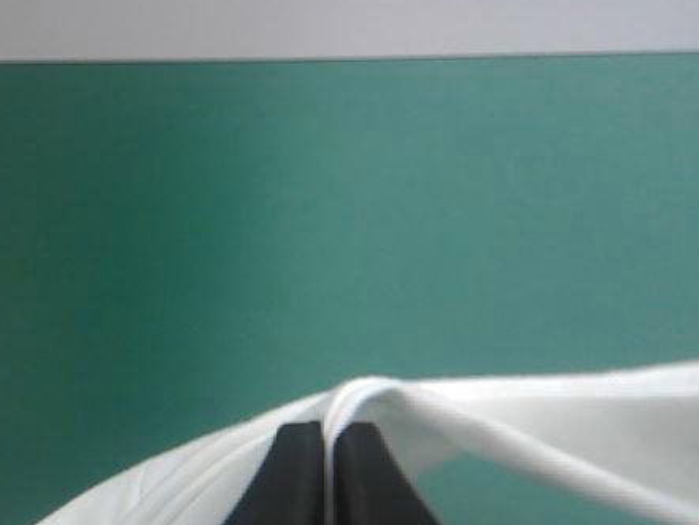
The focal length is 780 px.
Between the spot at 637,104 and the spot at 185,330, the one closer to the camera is the spot at 185,330.
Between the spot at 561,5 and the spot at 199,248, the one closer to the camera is the spot at 199,248.
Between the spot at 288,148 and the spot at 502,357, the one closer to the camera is the spot at 502,357.
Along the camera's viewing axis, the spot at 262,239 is 579 millimetres out.
